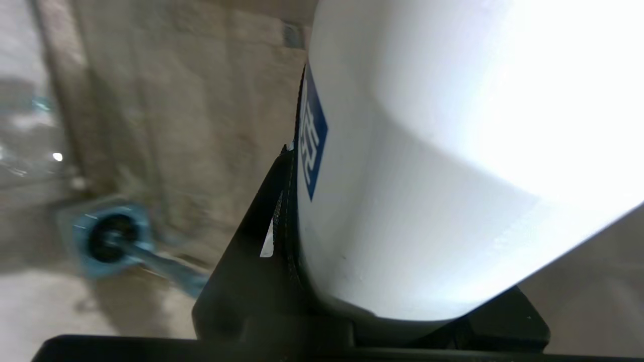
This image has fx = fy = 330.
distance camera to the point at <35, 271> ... 568 mm
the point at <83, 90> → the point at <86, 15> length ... 127 mm
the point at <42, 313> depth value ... 574 mm
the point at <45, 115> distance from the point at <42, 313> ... 356 mm
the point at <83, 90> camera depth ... 583 mm
